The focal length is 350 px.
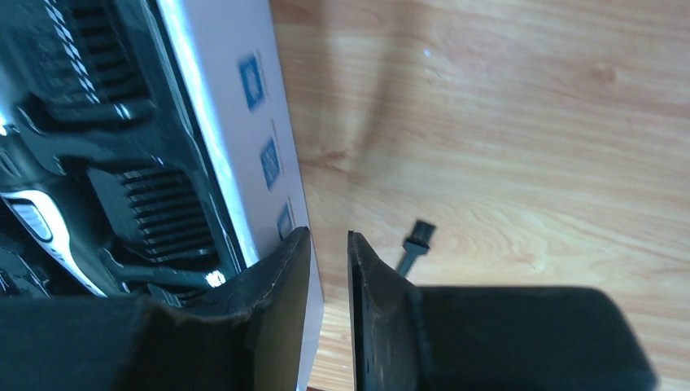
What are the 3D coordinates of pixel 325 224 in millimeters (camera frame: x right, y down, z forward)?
(-9, 16, 184)

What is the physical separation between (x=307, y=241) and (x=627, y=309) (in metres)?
0.17

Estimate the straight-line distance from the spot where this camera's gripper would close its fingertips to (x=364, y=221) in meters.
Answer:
0.03

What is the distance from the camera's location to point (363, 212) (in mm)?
176

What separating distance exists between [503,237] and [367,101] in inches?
3.72

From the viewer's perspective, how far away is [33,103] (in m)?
0.12

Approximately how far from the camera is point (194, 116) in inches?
4.17

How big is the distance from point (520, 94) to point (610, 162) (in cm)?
5.0

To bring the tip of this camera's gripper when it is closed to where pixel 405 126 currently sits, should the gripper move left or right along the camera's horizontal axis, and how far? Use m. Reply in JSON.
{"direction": "right", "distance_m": 0.033}

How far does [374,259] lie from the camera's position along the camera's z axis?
105mm

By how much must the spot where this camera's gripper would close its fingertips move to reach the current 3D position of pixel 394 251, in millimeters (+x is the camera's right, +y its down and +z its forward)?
(34, 13, 37)

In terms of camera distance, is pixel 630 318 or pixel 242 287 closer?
pixel 242 287

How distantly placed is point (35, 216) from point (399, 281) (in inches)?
5.84

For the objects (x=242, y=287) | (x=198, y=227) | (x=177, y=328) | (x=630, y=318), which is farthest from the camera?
(x=630, y=318)

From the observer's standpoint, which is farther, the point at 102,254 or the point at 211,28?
the point at 102,254

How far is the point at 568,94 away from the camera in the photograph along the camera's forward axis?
0.13m

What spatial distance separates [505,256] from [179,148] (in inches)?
6.18

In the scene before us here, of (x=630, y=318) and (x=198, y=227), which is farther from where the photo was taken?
(x=630, y=318)

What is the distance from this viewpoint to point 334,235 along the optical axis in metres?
0.19

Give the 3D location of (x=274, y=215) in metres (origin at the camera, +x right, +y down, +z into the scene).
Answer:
(-0.027, 0.009, 0.142)

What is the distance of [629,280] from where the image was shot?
172mm

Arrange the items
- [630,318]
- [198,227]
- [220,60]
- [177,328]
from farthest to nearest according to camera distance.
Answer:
1. [630,318]
2. [198,227]
3. [220,60]
4. [177,328]

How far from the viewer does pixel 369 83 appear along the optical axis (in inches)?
5.54

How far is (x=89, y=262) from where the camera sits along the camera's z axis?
5.74 inches

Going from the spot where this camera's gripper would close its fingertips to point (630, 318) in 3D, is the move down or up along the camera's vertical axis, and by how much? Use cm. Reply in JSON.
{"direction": "down", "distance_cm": 4.9}

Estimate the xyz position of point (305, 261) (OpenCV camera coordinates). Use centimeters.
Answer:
(-1.4, 2.7, 13.9)

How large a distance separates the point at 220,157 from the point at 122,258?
71mm
